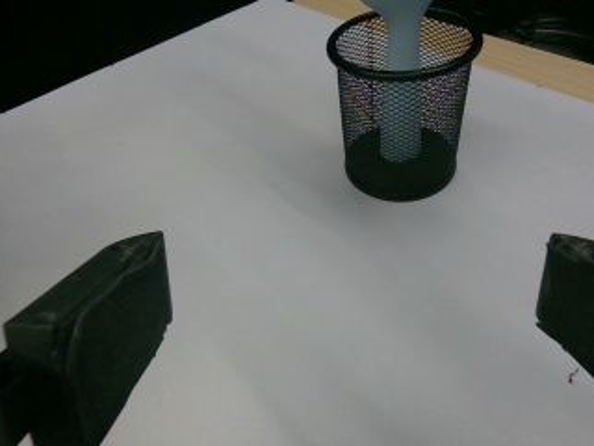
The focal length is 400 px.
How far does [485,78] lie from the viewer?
1.186ft

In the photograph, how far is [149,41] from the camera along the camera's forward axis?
0.68 m

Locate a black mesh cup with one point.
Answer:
[405, 112]

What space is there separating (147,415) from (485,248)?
0.21 meters

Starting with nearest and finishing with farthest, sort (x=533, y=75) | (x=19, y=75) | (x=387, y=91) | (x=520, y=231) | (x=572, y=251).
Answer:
(x=572, y=251) → (x=387, y=91) → (x=520, y=231) → (x=533, y=75) → (x=19, y=75)

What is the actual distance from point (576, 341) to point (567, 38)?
1.86 m

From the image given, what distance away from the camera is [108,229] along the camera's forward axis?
307 millimetres

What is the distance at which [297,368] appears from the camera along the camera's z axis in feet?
0.70

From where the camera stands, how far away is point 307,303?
23.8cm

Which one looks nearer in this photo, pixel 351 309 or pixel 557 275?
pixel 557 275

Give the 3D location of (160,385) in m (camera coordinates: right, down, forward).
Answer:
(-0.073, 0.087, 0.219)

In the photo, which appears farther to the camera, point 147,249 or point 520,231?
point 520,231

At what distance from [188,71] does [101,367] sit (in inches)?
17.56

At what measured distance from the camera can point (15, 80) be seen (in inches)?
24.47

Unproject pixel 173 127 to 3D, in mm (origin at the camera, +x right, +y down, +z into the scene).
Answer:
(-116, -90, 387)

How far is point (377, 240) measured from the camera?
260mm

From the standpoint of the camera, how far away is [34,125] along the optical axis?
0.43 m

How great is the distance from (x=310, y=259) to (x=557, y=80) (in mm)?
313
